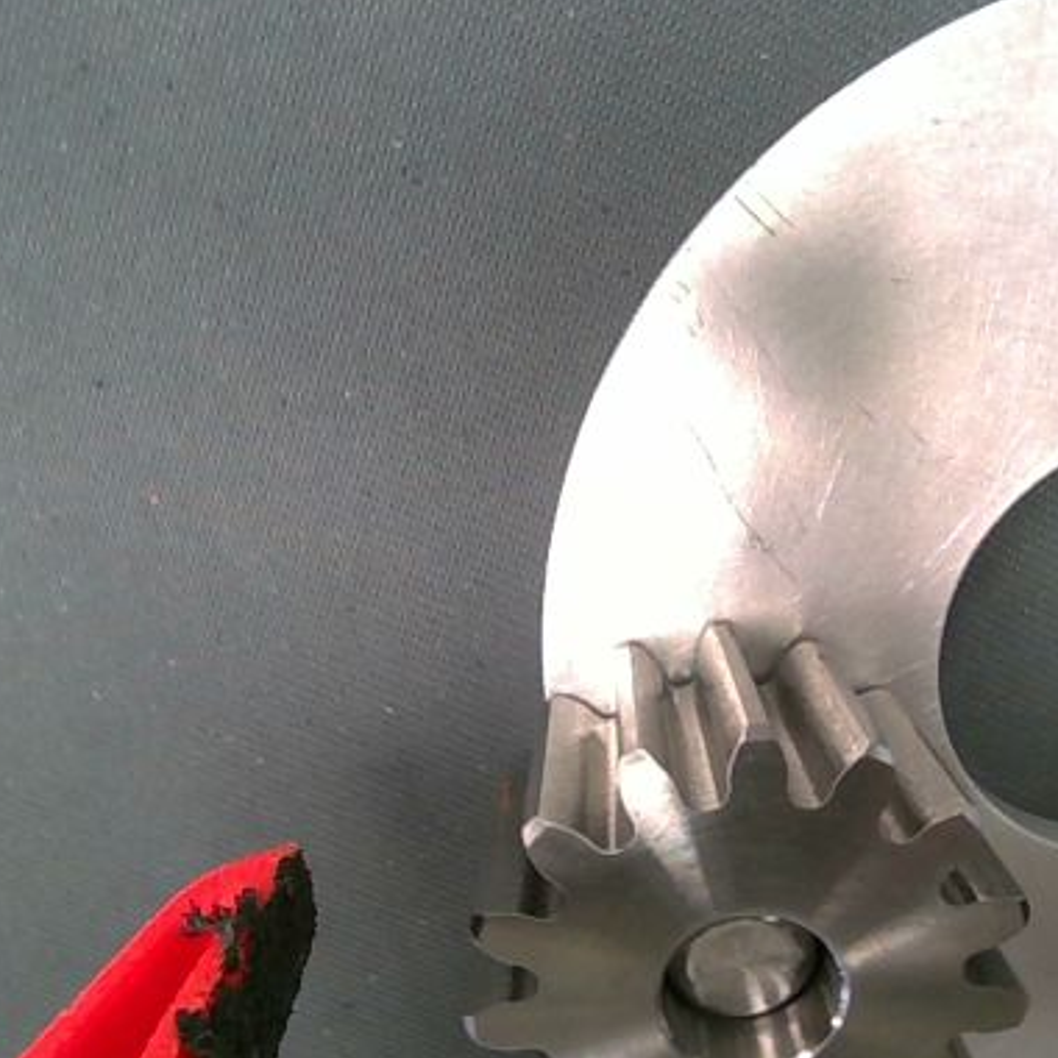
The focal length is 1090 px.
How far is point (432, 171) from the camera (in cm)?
11.0
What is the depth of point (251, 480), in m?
0.12
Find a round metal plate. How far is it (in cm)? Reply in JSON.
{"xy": [906, 318], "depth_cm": 11.0}
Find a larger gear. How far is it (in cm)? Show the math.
Pixel: (764, 959)
Endpoints: (539, 1051), (934, 791)
Size in the image = sqrt((934 - 539)^2 + (1051 - 791)^2) = 473 px
Physical size ≈ 4.3 cm
Depth = focal length * physical size / size in the image = 1090 * 4.3 / 473 = 9.9 cm
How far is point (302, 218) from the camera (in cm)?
11.1
